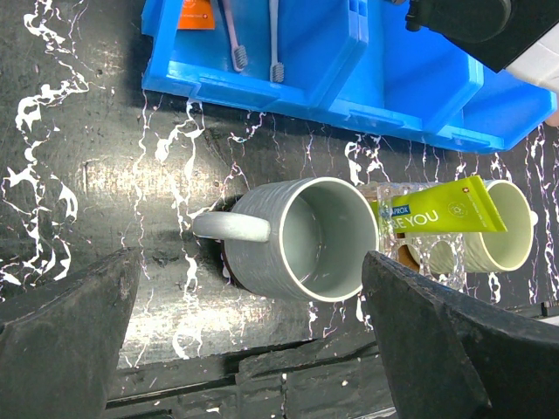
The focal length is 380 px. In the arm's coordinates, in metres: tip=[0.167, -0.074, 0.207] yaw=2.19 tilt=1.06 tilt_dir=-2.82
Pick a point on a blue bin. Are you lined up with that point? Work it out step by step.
Blue bin: at (381, 80)
Spot straight below the gripper: (145, 256)
Offset right in the picture ≈ 0.274 m
Offset up in the picture ≈ 0.214 m
Picture right, in the arm's axes = (cos(yaw), sin(yaw)) = (cos(2.19), sin(2.19)) = (-0.580, 0.814)
Picture up, in the arm's axes = (-sin(yaw), cos(yaw)) = (-0.814, -0.580)
Move = offset right · picture right + offset up · picture up = 0.274 · (-0.580, 0.814) + 0.214 · (-0.814, -0.580) = (-0.333, 0.099) m
New position = tip + move = (0.167, -0.074) + (-0.333, 0.099) = (-0.166, 0.025) m
Length of the move = √((-0.333)² + 0.099²) = 0.347 m
Lined up (within 0.02 m)? 0.347 ≥ 0.02, so no
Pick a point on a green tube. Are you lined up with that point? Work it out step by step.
Green tube: at (448, 209)
Spot straight below the gripper: (145, 256)
Offset right in the picture ≈ 0.185 m
Offset up in the picture ≈ 0.035 m
Picture right, in the arm's axes = (cos(yaw), sin(yaw)) = (cos(2.19), sin(2.19)) = (-0.580, 0.814)
Picture up, in the arm's axes = (-sin(yaw), cos(yaw)) = (-0.814, -0.580)
Move = offset right · picture right + offset up · picture up = 0.185 · (-0.580, 0.814) + 0.035 · (-0.814, -0.580) = (-0.136, 0.130) m
New position = tip + move = (0.167, -0.074) + (-0.136, 0.130) = (0.031, 0.056) m
Length of the move = √((-0.136)² + 0.130²) = 0.188 m
Lined up (within 0.02 m)? 0.188 ≥ 0.02, so no
